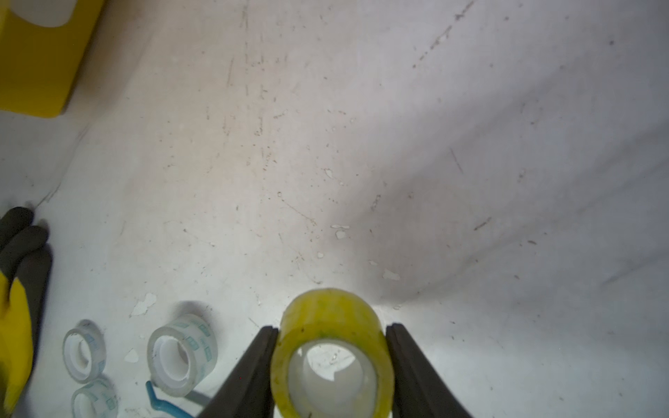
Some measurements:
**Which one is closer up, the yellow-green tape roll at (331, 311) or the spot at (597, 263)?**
yellow-green tape roll at (331, 311)

